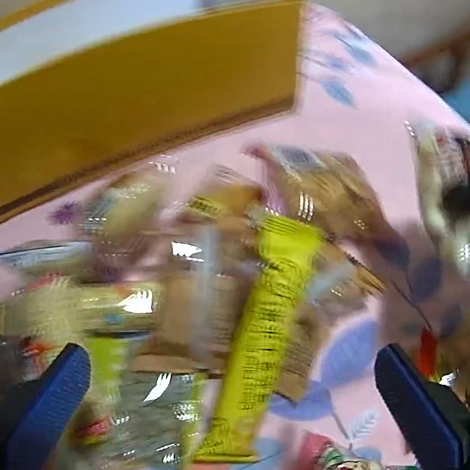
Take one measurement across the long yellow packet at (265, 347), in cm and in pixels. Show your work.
True span ≈ 2.7 cm
Opposite edges: (233, 338), (285, 353)
Span in pixels = √((285 - 233)² + (353 - 338)²) = 54 px
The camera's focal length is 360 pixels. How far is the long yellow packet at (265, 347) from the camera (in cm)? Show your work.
Distance from the camera = focal length · true span / span in pixels = 360 · 2.7 / 54 = 18.0 cm
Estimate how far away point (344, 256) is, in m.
0.221
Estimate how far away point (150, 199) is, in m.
0.206
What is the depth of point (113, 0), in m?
0.343
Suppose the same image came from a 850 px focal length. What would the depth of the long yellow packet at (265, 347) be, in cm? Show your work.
Distance from the camera = focal length · true span / span in pixels = 850 · 2.7 / 54 = 42.5 cm
